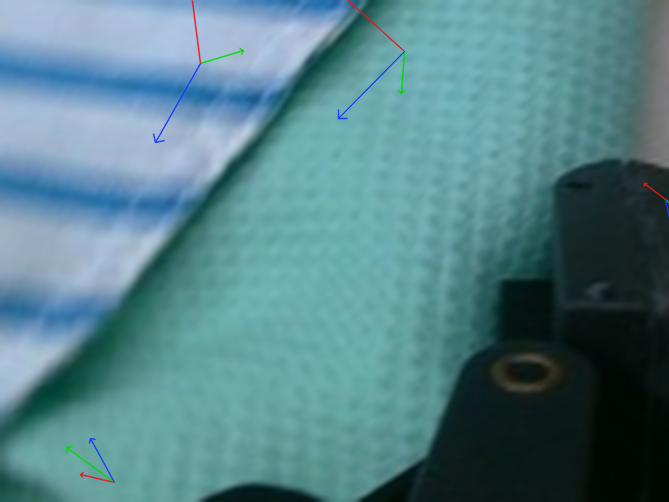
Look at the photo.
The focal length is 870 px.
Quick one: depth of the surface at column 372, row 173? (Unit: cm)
10.0cm.
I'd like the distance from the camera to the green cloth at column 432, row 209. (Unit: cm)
9.7cm.
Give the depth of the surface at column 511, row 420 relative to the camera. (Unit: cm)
6.3cm.
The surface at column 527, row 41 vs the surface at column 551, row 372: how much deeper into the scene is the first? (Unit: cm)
3.2cm.
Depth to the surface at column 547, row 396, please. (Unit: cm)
6.5cm.
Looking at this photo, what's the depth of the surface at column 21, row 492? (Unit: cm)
10.8cm.
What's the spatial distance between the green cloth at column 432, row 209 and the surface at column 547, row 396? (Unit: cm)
3.6cm.
